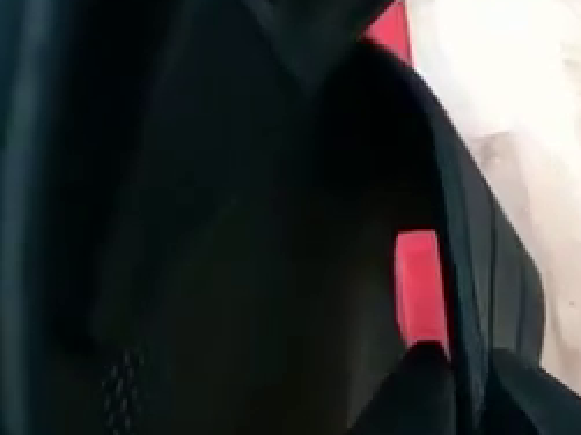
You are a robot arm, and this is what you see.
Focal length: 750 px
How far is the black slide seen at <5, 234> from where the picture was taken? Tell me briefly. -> From the viewpoint of this photo, the black slide seen at <5, 234> is 7.3 centimetres away.
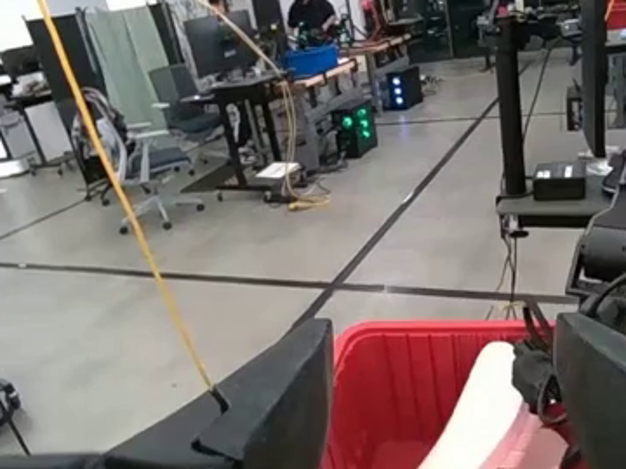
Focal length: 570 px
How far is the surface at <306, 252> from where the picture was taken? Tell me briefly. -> From the viewpoint of this photo, the surface at <306, 252> is 362.5 centimetres away.
